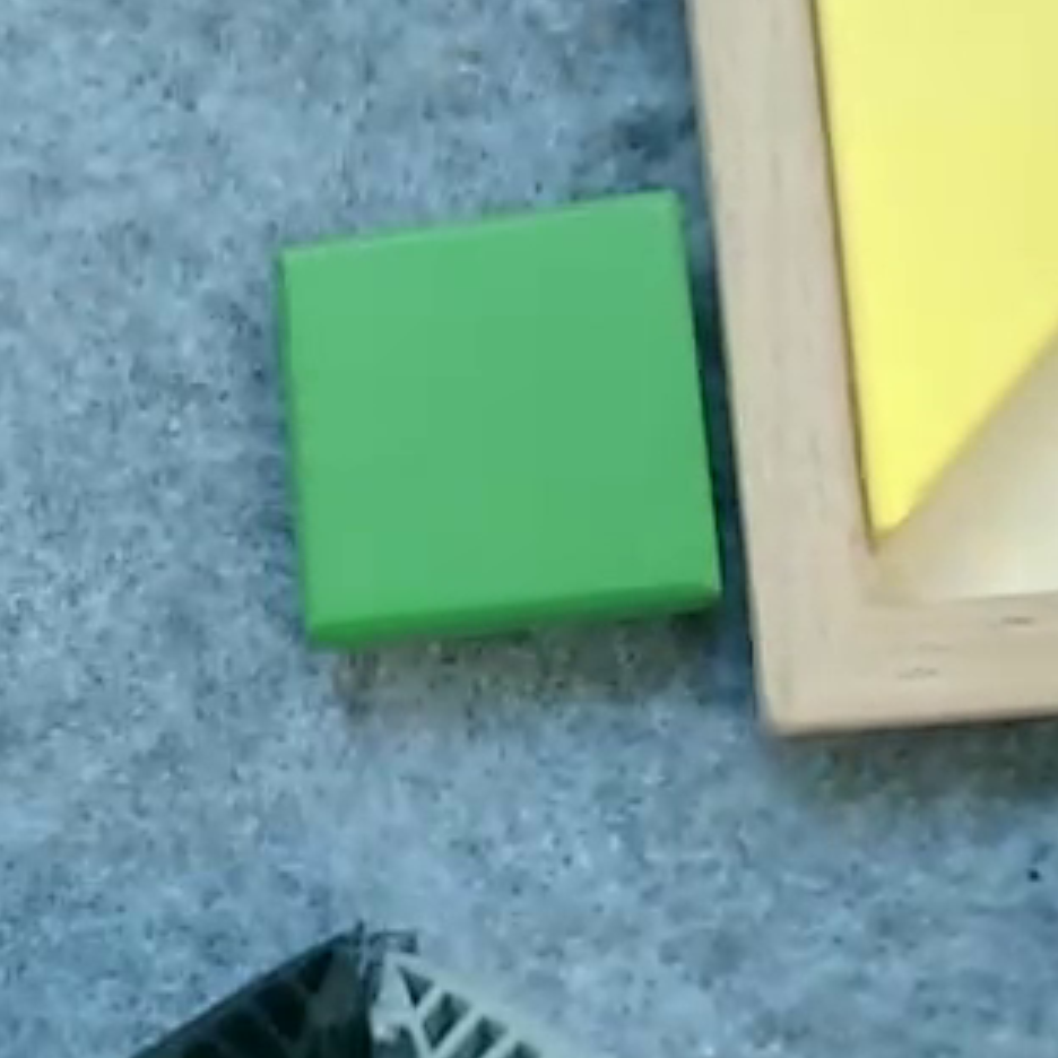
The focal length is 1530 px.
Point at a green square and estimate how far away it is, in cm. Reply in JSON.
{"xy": [496, 422], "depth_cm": 12.3}
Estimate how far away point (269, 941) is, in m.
0.132
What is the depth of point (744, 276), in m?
0.123
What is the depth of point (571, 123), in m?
0.135
